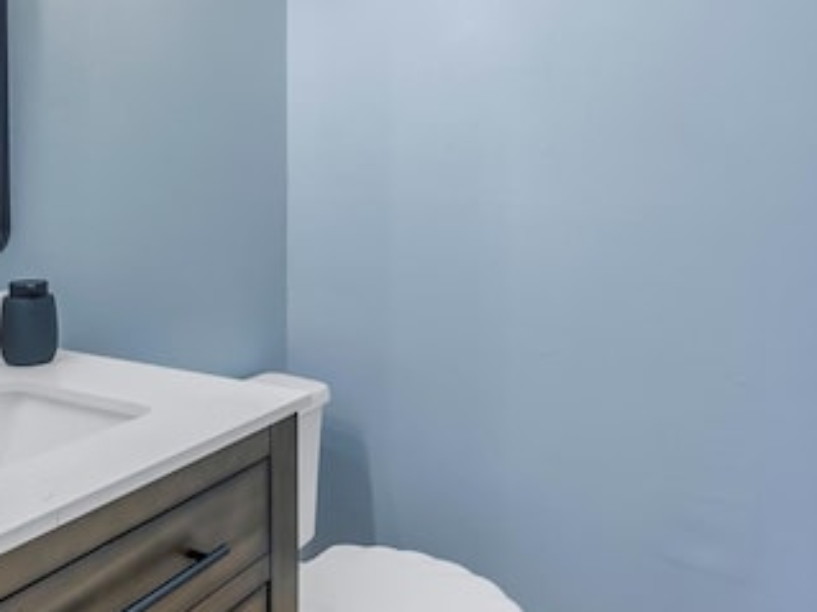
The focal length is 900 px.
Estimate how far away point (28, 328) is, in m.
1.427
